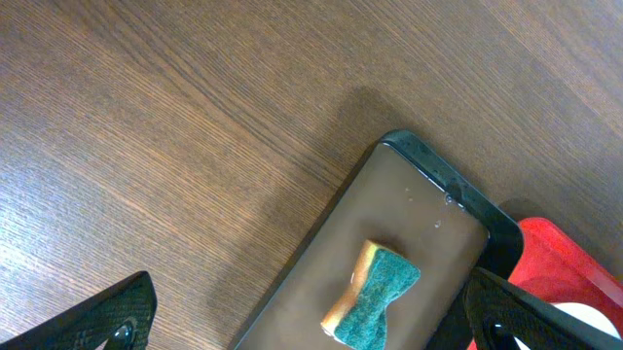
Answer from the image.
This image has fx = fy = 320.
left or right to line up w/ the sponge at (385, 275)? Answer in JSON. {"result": "right"}
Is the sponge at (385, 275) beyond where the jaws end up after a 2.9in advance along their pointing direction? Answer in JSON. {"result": true}
